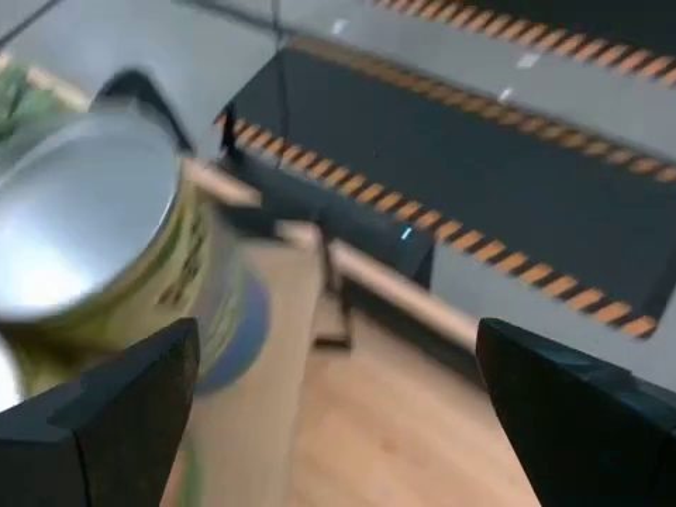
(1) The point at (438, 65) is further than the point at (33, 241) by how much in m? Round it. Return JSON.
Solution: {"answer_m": 1.5}
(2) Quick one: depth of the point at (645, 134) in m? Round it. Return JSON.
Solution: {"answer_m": 1.4}
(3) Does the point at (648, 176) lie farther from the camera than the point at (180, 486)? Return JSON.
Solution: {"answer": true}
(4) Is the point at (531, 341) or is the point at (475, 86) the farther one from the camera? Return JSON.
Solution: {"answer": "point at (475, 86)"}
